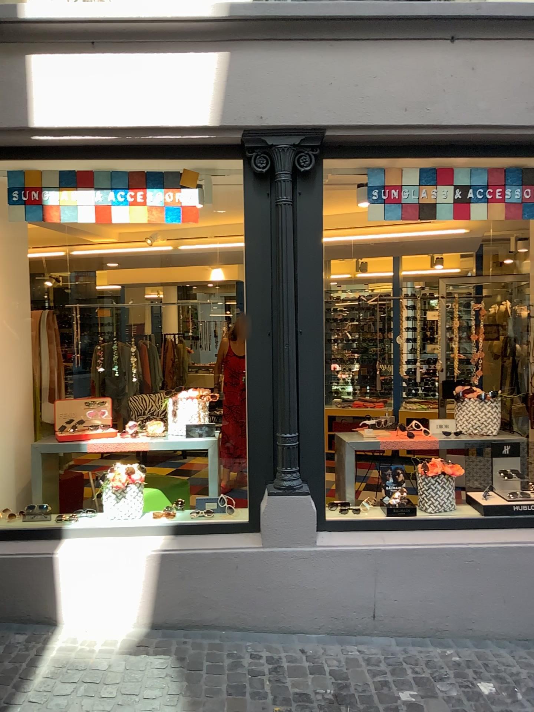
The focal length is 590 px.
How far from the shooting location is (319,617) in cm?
335

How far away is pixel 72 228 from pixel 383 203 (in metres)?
1.78

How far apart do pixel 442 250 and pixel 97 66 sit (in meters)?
3.05

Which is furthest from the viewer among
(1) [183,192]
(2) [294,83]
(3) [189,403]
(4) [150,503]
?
(3) [189,403]

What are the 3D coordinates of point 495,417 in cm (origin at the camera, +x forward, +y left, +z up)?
(403, -154, -43)

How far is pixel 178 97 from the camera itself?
316 centimetres

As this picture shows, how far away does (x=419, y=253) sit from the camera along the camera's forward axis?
16.4 feet

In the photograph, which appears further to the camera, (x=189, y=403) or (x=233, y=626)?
(x=189, y=403)

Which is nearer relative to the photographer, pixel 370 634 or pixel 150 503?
pixel 370 634

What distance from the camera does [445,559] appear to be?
336 cm

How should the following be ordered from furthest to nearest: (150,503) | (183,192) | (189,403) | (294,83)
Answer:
(189,403) → (150,503) → (183,192) → (294,83)

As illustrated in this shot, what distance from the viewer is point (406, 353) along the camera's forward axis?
4.04 metres

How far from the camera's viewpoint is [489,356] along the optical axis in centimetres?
404

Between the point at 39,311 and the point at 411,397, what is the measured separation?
271 centimetres

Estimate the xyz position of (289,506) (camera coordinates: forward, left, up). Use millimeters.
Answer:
(3334, -119, -856)

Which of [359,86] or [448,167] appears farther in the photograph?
[448,167]

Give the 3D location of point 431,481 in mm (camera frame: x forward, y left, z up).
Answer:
(3645, -1001, -782)

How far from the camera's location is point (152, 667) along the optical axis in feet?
9.64

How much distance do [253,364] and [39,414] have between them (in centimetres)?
174

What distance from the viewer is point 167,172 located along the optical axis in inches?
135

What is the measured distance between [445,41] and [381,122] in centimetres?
54

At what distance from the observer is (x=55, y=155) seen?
10.9 ft

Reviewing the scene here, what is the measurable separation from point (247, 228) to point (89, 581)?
7.12ft
